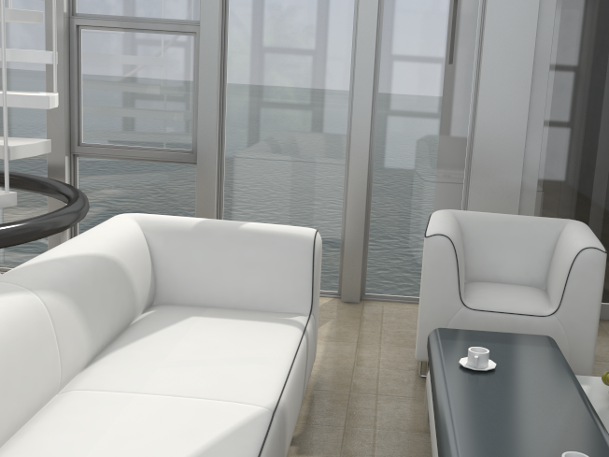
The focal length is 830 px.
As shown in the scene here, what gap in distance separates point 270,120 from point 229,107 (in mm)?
260

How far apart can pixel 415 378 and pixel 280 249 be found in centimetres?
92

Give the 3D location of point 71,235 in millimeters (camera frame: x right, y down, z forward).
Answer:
(-1449, 42, 5285)

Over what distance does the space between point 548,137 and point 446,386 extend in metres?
2.50

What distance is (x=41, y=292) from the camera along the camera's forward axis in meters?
2.61

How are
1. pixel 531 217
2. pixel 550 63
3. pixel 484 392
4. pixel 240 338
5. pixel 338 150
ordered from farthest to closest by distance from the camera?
pixel 338 150 → pixel 550 63 → pixel 531 217 → pixel 240 338 → pixel 484 392

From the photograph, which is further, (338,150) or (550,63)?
(338,150)

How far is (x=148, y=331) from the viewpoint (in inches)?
126

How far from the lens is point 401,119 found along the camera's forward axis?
496cm

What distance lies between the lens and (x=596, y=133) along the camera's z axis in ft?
15.6

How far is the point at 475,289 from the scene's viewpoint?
404cm

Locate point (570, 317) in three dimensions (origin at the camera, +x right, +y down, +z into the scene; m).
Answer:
(1.20, 0.40, 3.66)

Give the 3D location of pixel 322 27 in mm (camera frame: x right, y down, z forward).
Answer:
(110, -1186, 4909)

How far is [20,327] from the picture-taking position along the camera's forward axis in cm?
240

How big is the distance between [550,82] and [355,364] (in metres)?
2.05

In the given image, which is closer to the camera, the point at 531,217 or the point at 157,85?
the point at 531,217

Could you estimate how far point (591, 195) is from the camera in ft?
15.9

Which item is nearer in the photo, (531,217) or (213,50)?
(531,217)

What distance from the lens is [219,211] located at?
518 cm

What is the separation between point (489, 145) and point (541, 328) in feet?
4.78

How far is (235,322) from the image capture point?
334 cm

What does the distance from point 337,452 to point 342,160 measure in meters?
2.32

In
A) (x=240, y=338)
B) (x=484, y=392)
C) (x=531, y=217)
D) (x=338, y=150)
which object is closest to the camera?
(x=484, y=392)
